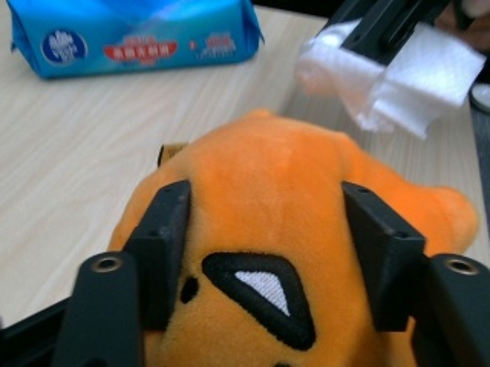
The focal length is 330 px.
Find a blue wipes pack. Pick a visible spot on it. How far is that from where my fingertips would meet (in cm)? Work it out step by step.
Where the fingertips would meet: at (262, 202), depth ≈ 11.2 cm
Blue wipes pack: at (78, 37), depth ≈ 26.3 cm
Forward = object depth − fingertip depth = 26.3 − 11.2 = 15.1 cm
Right of the fingertips ≈ -13.2 cm
Down from the fingertips ≈ -12.3 cm
Straight-line distance = √(forward² + right² + down²) = √(15.1² + (-13.2)² + (-12.3)²) = 23.5 cm
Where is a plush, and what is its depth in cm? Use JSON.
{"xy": [271, 311], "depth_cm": 7.5}
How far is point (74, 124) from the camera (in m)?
0.255
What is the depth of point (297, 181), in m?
0.093
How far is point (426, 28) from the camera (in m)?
0.154
